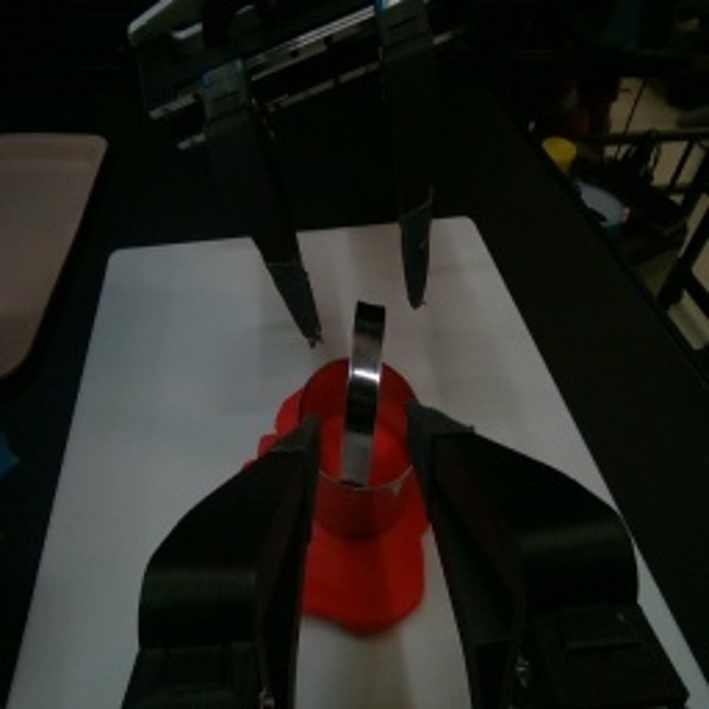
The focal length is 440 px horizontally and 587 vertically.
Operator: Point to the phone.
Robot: Not found
